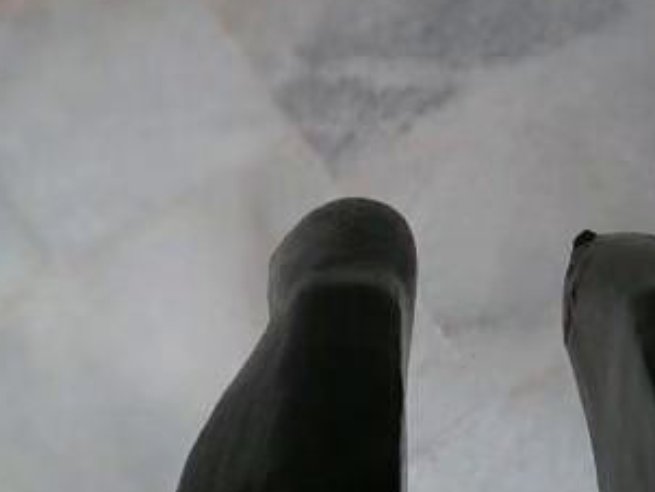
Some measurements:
### How far back is pixel x=5, y=402 relative to pixel x=612, y=146, as seen by the camera? Use a full sentence.
Taking pixel x=612, y=146 as the reference, pixel x=5, y=402 is farther away by 179 mm.

### the depth at pixel x=124, y=480? Use a full sentence.
From where the picture was taken, pixel x=124, y=480 is about 779 mm away.

### Does pixel x=18, y=105 lie beyond 470 mm of the camera? Yes or no?
Yes

